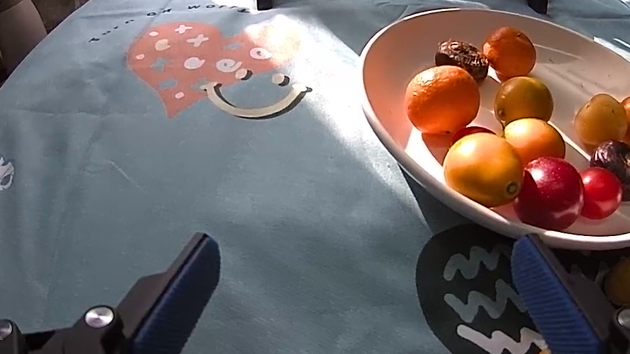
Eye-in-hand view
closest to cam between the white plate and the red tomato at column 602, row 190?
The red tomato is in front.

Find the true width of the yellow fruit at column 480, row 164. (in millimeters)
37 mm, roughly.

Compute the norm of the vector from the red tomato at column 602, row 190 to the white plate at column 577, row 68. (in millimeters)
Looks like 181 mm.

